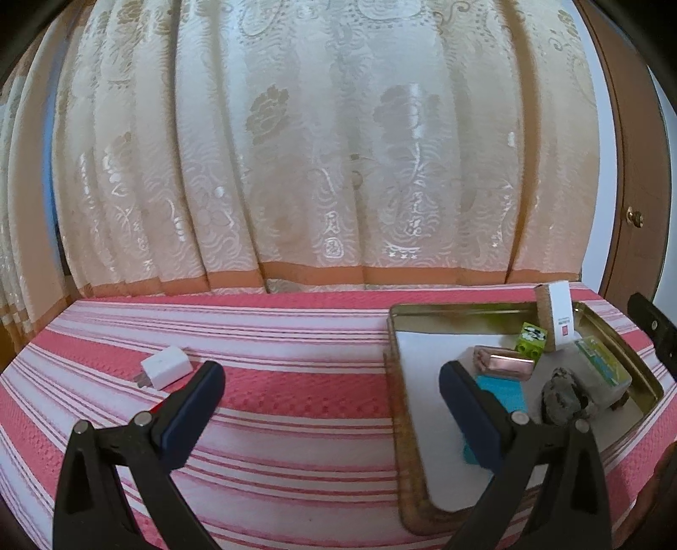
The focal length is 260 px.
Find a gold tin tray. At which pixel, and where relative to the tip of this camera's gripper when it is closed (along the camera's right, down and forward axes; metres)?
(393, 338), offset (0.049, 0.004, 0.067)

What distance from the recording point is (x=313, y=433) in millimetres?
173

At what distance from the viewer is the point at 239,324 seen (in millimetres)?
311

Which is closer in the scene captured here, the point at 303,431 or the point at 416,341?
the point at 303,431

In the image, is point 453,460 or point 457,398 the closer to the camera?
point 457,398

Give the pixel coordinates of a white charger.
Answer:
(165, 372)

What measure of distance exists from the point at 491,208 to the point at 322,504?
426 millimetres

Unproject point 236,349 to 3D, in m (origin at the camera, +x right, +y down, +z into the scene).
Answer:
(-0.104, 0.066, 0.266)

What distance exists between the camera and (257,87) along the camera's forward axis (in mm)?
269

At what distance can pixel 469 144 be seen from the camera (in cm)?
29.9

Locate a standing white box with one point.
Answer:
[558, 317]

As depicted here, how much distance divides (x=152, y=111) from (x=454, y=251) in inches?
19.82

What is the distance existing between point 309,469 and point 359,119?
1.244ft

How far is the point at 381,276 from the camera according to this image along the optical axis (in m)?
0.39

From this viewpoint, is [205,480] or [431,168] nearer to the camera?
[205,480]

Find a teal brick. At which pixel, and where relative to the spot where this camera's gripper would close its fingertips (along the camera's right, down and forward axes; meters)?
(503, 393), offset (0.125, 0.041, 0.016)

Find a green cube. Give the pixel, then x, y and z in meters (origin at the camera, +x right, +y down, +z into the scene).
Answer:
[530, 338], at (0.200, 0.049, 0.199)

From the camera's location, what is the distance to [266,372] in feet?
0.77

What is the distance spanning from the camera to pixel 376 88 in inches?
10.30

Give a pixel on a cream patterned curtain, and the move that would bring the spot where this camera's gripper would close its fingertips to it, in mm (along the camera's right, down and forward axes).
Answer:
(321, 169), offset (-12, -186, 170)

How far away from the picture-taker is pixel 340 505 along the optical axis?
119mm

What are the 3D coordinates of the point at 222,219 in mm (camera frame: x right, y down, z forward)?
(-149, -95, 323)

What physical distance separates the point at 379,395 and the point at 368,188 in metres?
0.26
